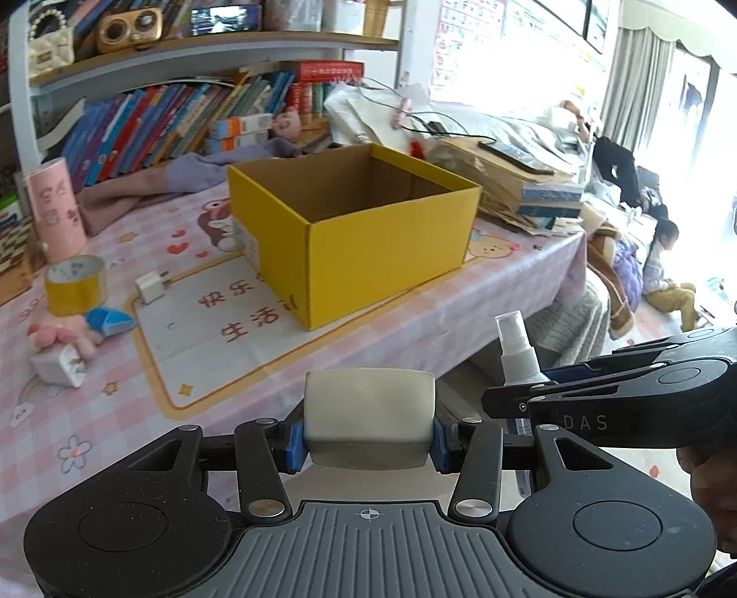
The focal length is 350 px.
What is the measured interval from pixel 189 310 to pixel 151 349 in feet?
0.212

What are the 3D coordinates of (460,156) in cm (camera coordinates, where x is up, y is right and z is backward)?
(27.5, 17.5, -62.4)

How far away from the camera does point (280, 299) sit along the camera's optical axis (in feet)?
1.230

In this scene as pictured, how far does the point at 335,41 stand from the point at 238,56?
0.256 metres

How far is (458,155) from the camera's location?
24.75 inches

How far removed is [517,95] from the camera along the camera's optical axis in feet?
5.359

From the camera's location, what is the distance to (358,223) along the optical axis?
0.301m

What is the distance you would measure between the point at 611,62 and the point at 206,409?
152.85 inches

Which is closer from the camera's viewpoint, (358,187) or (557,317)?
(358,187)

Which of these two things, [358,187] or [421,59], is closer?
[358,187]

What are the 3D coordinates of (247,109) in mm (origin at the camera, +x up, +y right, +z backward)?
(453, -287, -719)

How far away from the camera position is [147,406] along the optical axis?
0.249 meters

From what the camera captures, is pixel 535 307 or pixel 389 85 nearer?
pixel 535 307

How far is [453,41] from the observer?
3.925 ft

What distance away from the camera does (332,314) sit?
34.7 cm

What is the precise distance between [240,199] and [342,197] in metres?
0.185

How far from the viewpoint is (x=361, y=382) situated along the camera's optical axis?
118 millimetres
